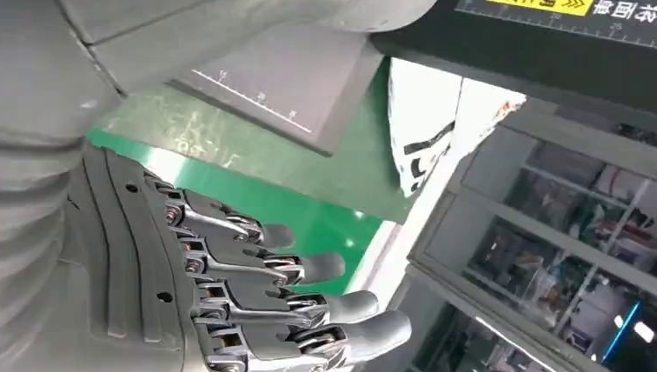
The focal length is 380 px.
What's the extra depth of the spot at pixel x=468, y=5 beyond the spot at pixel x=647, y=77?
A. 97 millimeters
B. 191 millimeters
A. 97 millimeters
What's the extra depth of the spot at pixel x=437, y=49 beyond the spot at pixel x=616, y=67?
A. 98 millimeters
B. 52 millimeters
A. 98 millimeters
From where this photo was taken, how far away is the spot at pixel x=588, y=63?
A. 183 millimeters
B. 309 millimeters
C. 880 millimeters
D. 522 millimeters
B. 309 millimeters
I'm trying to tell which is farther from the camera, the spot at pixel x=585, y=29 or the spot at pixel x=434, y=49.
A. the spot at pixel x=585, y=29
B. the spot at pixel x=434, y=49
B. the spot at pixel x=434, y=49
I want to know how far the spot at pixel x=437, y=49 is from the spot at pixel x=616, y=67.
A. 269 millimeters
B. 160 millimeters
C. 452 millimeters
B. 160 millimeters
